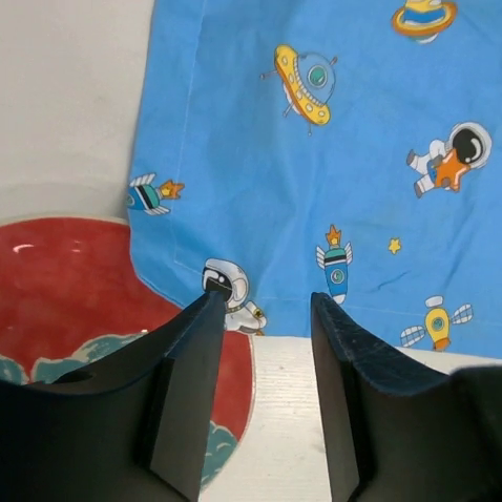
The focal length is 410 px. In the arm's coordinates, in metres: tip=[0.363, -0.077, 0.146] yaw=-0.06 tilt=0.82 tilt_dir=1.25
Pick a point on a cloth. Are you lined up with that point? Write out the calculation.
Cloth: at (397, 155)
Spot straight below the gripper: (220, 262)
Offset right in the picture ≈ 0.133 m
Offset up in the picture ≈ 0.073 m
Picture right, in the arm's axes = (cos(yaw), sin(yaw)) = (cos(-0.06), sin(-0.06)) = (0.998, -0.060)
Picture up, in the arm's axes = (-sin(yaw), cos(yaw)) = (0.060, 0.998)
Move = offset right × picture right + offset up × picture up = 0.133 × (0.998, -0.060) + 0.073 × (0.060, 0.998) = (0.137, 0.065) m
Target = tip + move = (0.363, -0.077) + (0.137, 0.065) = (0.500, -0.012) m
Distance to move = √(0.137² + 0.065²) = 0.152 m
Lined up (within 0.02 m)? 0.152 ≥ 0.02, so no
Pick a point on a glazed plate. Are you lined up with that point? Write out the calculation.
Glazed plate: at (44, 296)
Spot straight below the gripper: (220, 262)
Offset right in the picture ≈ -0.105 m
Offset up in the picture ≈ -0.017 m
Picture right, in the arm's axes = (cos(yaw), sin(yaw)) = (cos(-0.06), sin(-0.06)) = (0.998, -0.060)
Picture up, in the arm's axes = (-sin(yaw), cos(yaw)) = (0.060, 0.998)
Move = offset right × picture right + offset up × picture up = -0.105 × (0.998, -0.060) + (-0.017) × (0.060, 0.998) = (-0.106, -0.011) m
Target = tip + move = (0.363, -0.077) + (-0.106, -0.011) = (0.257, -0.088) m
Distance to move = √((-0.106)² + (-0.011)²) = 0.107 m
Lined up (within 0.02 m)? 0.107 ≥ 0.02, so no
